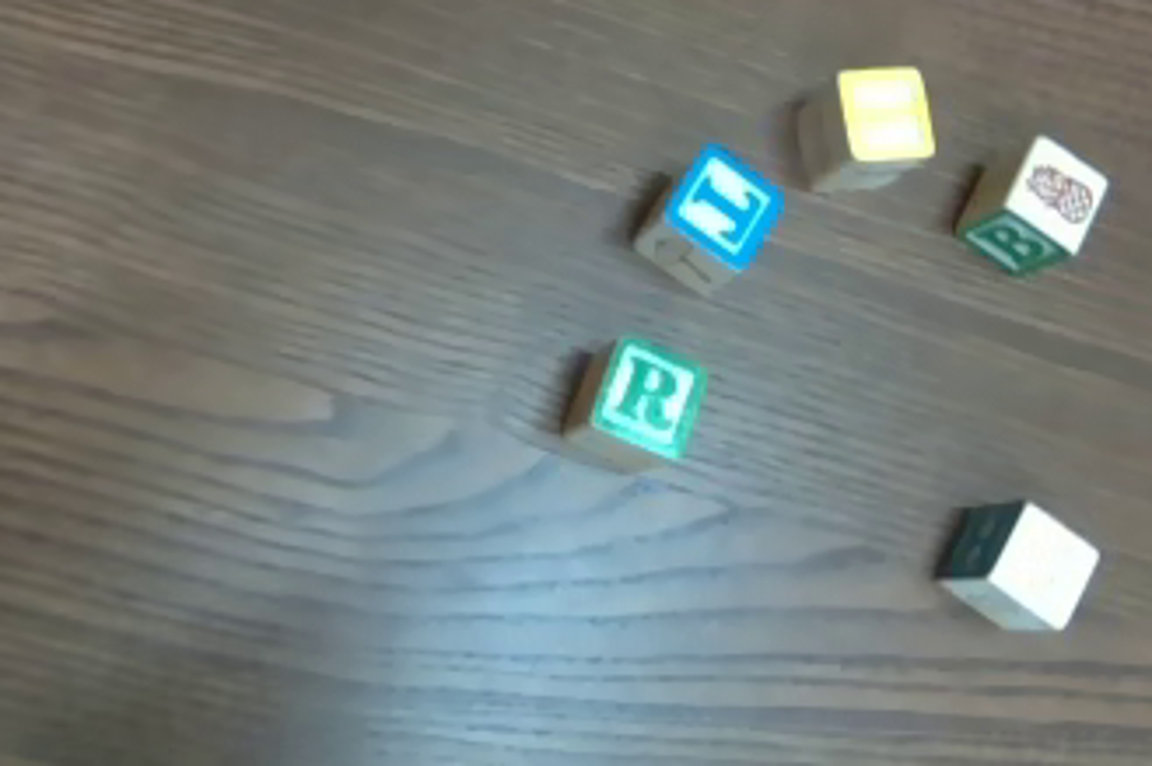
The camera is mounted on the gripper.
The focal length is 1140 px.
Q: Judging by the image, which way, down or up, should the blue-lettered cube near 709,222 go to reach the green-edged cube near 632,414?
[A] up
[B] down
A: [B]
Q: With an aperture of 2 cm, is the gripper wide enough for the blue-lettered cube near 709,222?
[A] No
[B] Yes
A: [A]
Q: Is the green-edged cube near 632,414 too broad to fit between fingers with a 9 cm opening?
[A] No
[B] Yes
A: [A]
